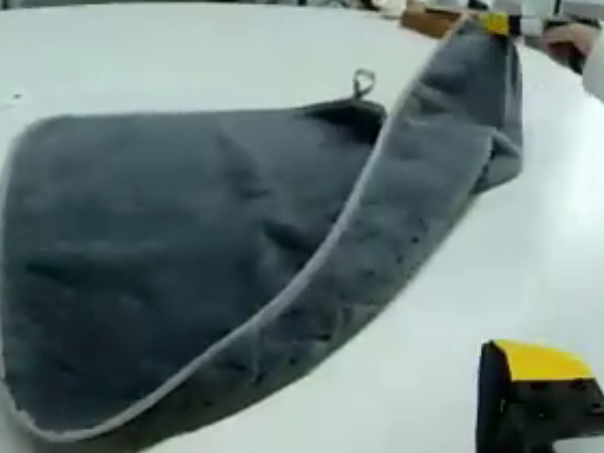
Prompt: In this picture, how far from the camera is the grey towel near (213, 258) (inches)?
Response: 10.2 inches

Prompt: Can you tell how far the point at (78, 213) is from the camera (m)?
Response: 0.262 meters

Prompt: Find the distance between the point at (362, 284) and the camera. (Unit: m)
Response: 0.255 meters

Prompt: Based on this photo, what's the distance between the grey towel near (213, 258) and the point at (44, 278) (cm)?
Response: 9.6 centimeters

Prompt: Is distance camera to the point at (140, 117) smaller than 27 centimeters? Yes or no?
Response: no

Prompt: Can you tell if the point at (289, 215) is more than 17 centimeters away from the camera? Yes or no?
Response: yes

